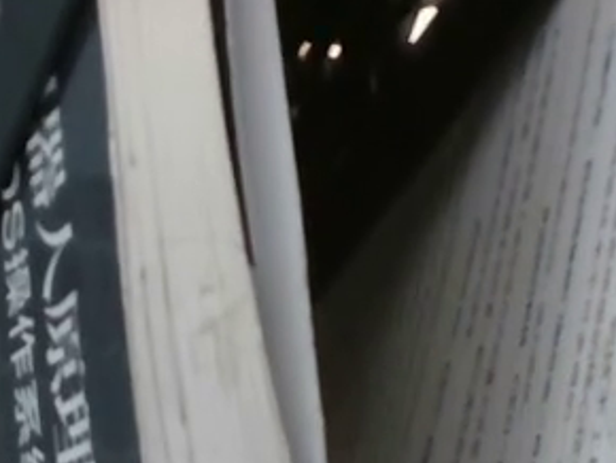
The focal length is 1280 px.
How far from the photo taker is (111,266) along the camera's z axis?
14.5cm

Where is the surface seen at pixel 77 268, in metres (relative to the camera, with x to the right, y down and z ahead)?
(-0.027, 0.004, 0.151)

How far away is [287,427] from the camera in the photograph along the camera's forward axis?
140mm

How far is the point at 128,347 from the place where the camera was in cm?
14.1

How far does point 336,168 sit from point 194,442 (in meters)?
0.12

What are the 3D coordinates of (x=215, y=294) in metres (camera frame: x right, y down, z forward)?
(-0.010, 0.007, 0.140)

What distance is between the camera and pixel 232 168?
14.7 cm

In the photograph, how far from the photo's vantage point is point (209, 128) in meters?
0.14

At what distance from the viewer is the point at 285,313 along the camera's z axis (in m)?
0.15

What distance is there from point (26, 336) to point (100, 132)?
0.108 ft

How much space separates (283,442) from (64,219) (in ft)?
0.13

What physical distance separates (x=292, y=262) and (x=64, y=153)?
3.1cm

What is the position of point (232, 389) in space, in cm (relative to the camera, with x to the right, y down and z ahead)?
(-0.8, 1.7, 13.8)

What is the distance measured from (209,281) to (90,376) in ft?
0.07

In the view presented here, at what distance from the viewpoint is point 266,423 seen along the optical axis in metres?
0.14

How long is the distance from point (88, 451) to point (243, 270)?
30 millimetres

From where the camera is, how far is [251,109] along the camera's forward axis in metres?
0.15

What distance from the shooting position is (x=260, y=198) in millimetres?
149
